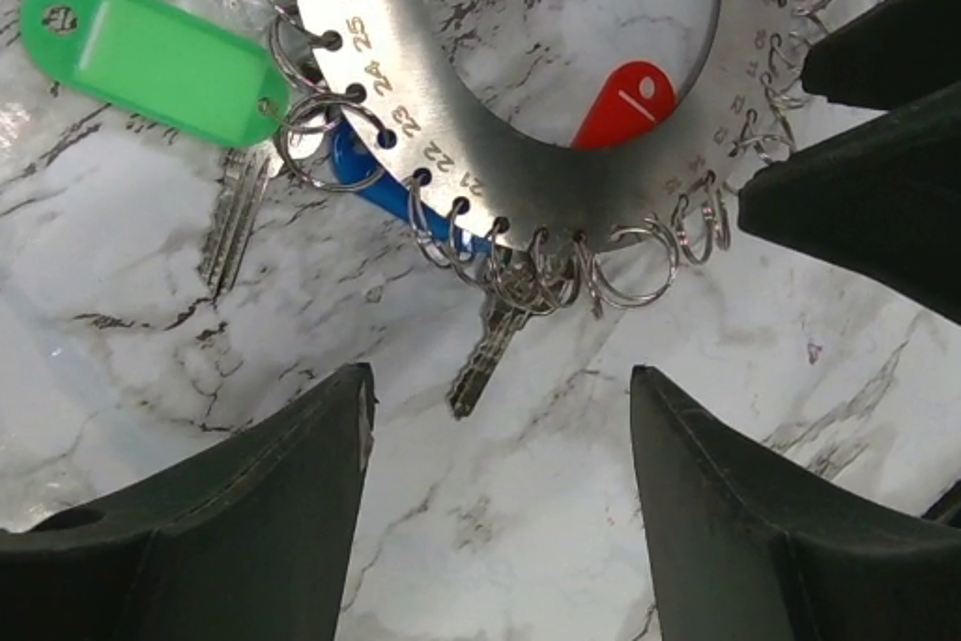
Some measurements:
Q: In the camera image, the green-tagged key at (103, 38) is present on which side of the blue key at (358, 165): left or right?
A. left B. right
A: A
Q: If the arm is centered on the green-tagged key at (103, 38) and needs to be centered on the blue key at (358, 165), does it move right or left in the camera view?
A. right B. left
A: A
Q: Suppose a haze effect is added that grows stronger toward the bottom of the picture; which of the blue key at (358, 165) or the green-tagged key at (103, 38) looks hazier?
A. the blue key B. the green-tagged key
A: A
